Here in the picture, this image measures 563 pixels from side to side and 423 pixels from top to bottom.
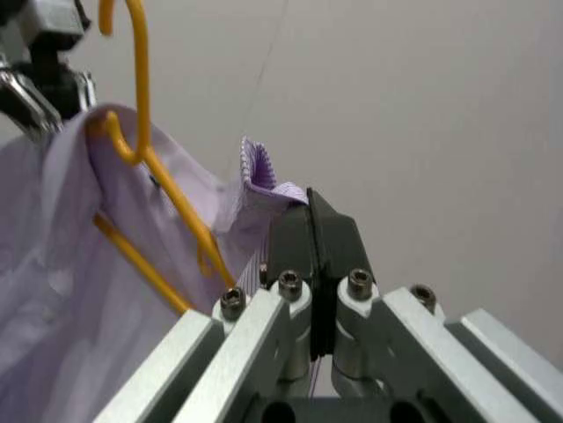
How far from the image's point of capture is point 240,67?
2.368 feet

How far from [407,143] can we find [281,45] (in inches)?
13.42

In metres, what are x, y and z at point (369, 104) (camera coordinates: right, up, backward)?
(0.194, 0.177, -0.617)

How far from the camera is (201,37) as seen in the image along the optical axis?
76.7 centimetres

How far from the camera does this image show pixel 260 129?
692 mm

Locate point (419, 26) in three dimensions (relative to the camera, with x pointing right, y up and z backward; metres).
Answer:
(0.295, 0.295, -0.597)

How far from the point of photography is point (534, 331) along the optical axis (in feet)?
1.610

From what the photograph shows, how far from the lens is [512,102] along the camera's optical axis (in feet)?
1.768

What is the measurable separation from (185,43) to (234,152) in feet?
0.922

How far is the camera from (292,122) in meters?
0.669

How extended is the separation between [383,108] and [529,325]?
39.7 centimetres

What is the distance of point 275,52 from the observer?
691 millimetres

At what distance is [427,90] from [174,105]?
621 millimetres

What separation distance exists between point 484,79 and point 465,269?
0.281 metres

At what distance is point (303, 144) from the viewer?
0.656m

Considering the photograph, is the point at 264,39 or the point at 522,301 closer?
the point at 522,301

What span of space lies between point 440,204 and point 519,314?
191mm

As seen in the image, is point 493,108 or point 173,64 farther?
point 173,64

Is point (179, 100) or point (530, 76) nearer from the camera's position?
point (530, 76)

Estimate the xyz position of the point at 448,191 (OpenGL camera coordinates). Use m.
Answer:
(0.333, 0.032, -0.559)

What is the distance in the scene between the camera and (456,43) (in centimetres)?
57.4
